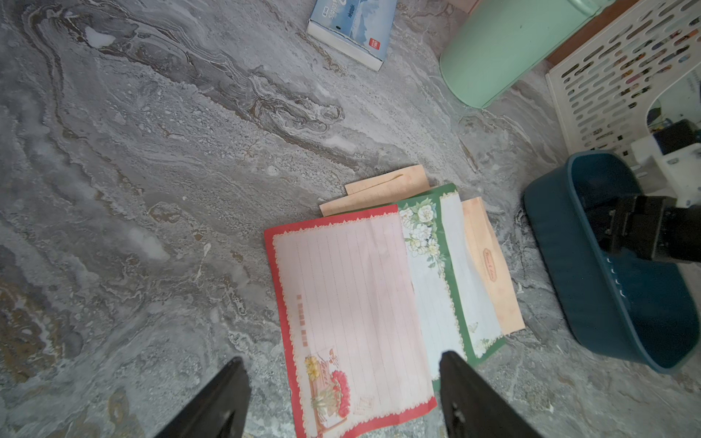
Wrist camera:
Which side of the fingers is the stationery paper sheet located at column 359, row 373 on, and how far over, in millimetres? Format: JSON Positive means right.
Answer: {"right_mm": 13}
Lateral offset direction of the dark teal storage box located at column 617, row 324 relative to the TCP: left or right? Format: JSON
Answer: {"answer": "right"}
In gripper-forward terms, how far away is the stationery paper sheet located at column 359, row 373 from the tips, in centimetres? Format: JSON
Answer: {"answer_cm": 7.3}
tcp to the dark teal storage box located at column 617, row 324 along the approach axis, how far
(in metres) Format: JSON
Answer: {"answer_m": 0.121}
